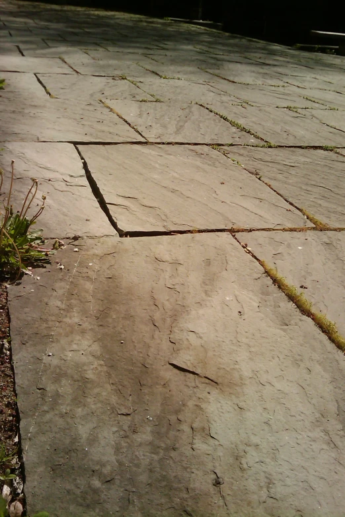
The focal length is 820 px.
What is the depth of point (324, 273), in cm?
156.2
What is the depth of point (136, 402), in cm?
124.1
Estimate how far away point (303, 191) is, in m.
1.91
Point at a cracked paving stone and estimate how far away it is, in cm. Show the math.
Location: (184, 189)
Edge pixels: (88, 167), (308, 222)
Span in the image = √((308 − 88)² + (222 − 167)²) = 227 px
True span ≈ 50.0 cm
Distance from the camera = focal length × true span ÷ span in the image = 820 × 50.0 ÷ 227 = 180.6 cm
